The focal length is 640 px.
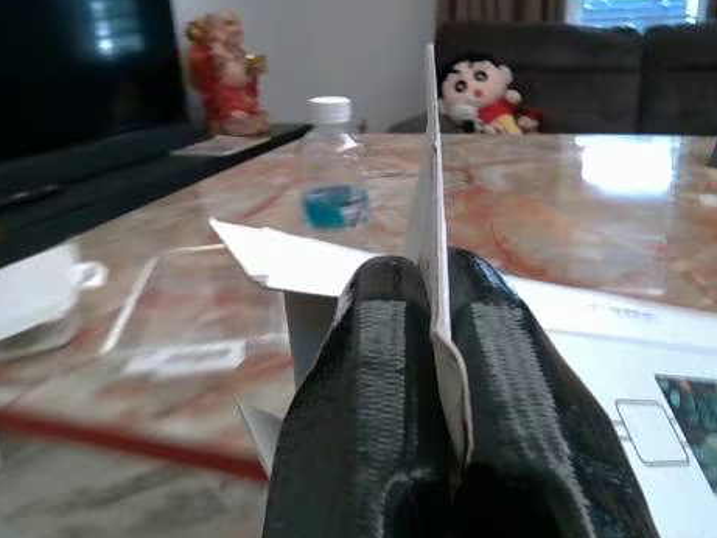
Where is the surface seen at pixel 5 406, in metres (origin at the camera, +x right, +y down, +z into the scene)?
(-0.203, 0.079, 0.374)

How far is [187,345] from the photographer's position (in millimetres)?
426

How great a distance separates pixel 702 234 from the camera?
583 mm

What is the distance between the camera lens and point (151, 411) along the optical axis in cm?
36.0

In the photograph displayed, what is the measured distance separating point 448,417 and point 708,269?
20.11 inches

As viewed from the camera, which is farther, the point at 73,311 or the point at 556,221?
the point at 556,221

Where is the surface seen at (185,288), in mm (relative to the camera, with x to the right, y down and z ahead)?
(-140, 16, 521)

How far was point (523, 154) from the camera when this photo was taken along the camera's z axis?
3.236 feet

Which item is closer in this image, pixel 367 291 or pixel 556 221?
pixel 367 291

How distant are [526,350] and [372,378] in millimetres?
17

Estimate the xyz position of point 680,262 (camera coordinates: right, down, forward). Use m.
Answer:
(0.265, -0.006, 0.515)

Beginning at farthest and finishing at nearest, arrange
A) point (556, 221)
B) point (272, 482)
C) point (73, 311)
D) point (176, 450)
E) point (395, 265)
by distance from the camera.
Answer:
point (556, 221)
point (73, 311)
point (176, 450)
point (395, 265)
point (272, 482)

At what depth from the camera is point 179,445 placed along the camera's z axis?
330 millimetres

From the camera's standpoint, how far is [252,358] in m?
0.402

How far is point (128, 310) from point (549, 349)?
455mm

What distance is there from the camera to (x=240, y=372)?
38.7cm

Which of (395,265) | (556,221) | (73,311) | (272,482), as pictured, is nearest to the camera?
(272,482)

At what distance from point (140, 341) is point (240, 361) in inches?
3.28

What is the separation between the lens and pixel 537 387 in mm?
63

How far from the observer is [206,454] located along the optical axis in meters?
0.319

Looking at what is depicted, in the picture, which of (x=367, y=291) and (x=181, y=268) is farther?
(x=181, y=268)

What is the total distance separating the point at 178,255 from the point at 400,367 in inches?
22.04
